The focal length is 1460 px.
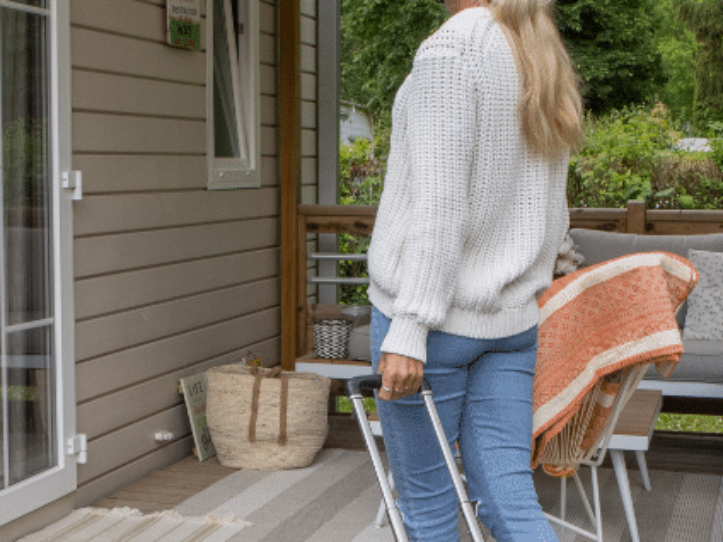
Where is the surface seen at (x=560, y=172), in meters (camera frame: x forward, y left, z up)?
(2.53, -0.34, 0.17)

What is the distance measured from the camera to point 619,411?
12.8 feet

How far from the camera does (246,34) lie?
660 centimetres

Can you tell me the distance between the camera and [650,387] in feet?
16.9

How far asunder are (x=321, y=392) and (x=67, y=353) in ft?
4.06

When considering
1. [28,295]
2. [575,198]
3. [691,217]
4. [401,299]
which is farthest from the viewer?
[575,198]

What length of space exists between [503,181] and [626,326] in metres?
0.91

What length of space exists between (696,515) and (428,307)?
2.95m

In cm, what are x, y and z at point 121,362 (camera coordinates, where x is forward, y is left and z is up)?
(536, 89, -34)

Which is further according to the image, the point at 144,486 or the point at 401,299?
the point at 144,486

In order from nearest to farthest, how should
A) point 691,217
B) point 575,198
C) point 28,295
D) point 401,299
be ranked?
point 401,299 < point 28,295 < point 691,217 < point 575,198

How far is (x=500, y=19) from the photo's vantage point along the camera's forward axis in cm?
248

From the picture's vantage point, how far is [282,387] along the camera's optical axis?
5773 mm

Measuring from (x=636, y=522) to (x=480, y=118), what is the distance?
2.77 meters

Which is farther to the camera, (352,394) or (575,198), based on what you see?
(575,198)

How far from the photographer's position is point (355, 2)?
18.0 metres

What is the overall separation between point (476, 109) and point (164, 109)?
3.48 m

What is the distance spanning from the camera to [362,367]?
6.38 m

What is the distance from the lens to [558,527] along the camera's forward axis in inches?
183

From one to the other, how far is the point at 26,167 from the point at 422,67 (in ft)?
8.15

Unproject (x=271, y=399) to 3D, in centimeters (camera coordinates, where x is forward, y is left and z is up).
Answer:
(574, 35, -51)

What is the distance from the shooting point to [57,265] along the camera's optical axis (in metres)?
4.80
